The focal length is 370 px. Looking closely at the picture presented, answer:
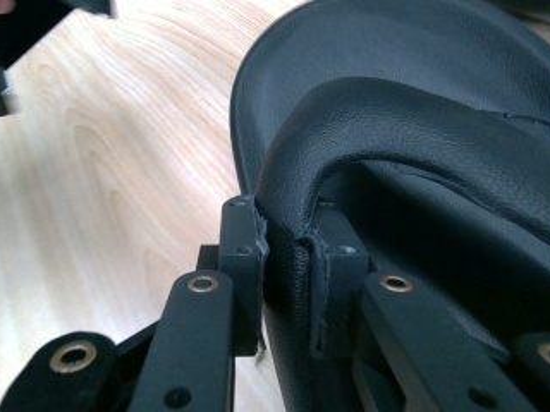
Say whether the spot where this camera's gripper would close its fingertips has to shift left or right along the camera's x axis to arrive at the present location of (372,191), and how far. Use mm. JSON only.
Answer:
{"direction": "right", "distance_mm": 31}

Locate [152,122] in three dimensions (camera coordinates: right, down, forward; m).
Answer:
(-0.090, -0.061, 0.266)

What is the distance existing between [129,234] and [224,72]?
5.09 inches

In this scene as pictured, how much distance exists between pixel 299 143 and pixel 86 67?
1.047 feet

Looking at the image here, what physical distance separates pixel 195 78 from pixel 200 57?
0.020 metres

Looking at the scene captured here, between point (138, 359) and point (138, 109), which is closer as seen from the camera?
point (138, 359)

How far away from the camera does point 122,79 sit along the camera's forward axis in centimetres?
30.1

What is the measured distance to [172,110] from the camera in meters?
0.264

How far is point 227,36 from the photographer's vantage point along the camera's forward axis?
27.8 cm

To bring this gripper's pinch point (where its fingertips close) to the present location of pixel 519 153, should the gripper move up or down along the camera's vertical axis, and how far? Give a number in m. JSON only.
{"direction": "up", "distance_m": 0.018}

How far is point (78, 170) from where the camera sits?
0.271 m

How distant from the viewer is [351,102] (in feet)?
0.288

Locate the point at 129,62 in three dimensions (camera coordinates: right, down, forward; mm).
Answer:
(-123, -122, 308)

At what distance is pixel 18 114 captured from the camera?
1.102ft

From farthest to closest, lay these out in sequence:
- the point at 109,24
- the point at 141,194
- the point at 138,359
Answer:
the point at 109,24, the point at 141,194, the point at 138,359

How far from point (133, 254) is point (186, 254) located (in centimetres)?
3.8

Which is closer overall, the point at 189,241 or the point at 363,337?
the point at 363,337

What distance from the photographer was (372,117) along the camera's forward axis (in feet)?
0.284

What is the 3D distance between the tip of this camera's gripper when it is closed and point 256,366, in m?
0.088

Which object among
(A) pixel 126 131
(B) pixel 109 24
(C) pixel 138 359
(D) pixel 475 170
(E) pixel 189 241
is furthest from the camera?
(B) pixel 109 24

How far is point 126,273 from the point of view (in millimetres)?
216

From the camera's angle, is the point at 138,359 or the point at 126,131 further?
the point at 126,131

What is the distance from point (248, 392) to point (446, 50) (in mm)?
159

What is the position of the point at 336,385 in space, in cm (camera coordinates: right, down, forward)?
(1.4, 4.0, 8.5)

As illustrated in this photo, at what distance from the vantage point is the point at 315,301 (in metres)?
0.081

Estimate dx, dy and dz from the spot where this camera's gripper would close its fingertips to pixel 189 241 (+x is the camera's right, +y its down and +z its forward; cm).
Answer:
(-4.9, 1.4, 9.9)

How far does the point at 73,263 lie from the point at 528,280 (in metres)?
0.238
